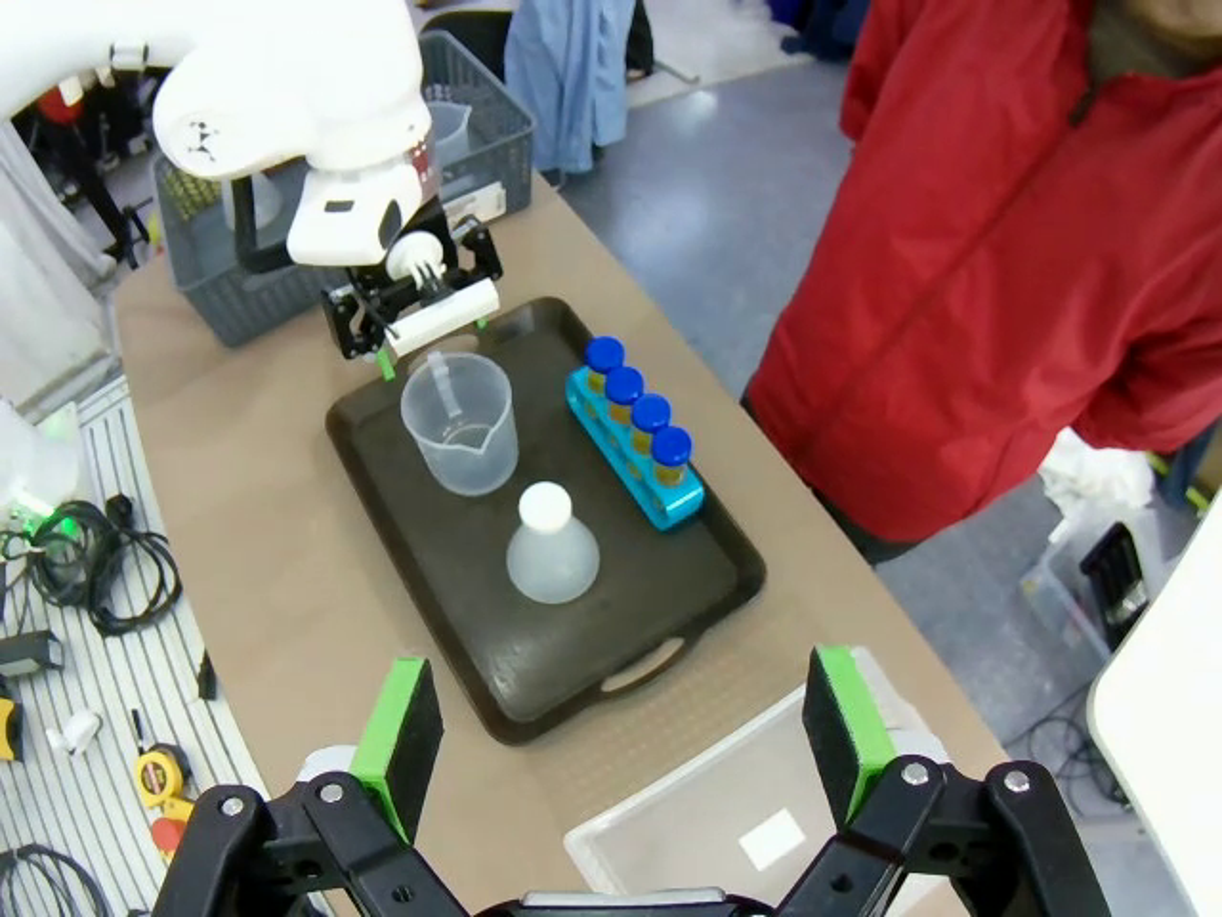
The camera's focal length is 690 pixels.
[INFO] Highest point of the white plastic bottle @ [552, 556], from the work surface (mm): 149
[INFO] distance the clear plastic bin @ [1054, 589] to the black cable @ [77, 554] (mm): 1936
